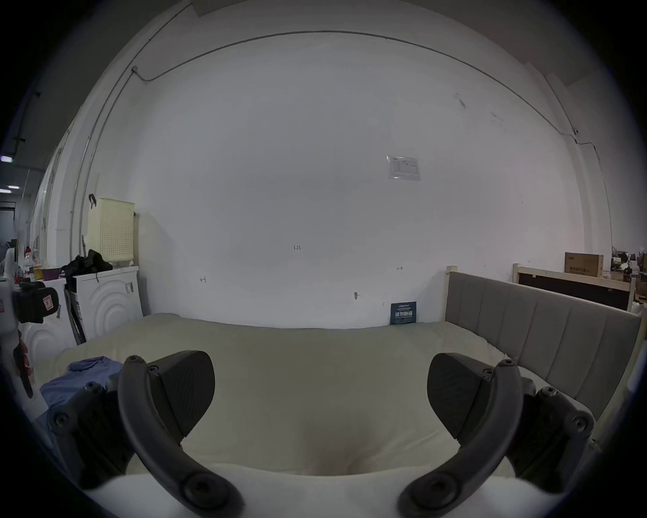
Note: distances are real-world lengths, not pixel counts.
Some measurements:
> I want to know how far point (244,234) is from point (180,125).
1191 mm
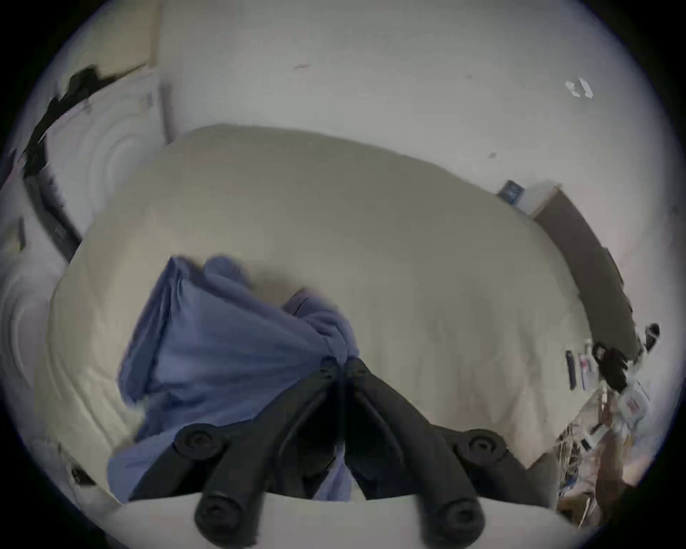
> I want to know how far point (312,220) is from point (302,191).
101 mm
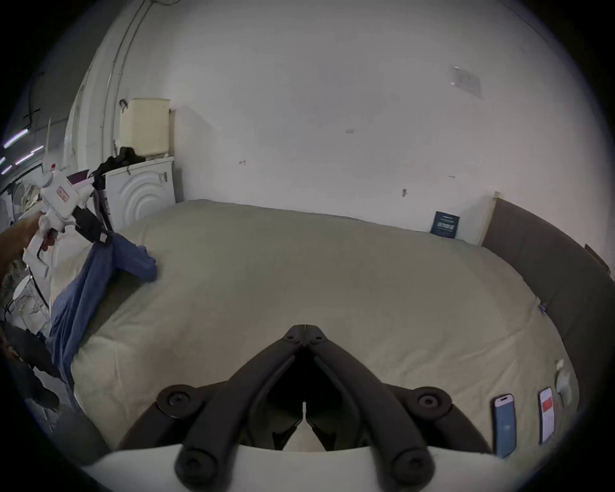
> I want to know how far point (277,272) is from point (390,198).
773 mm
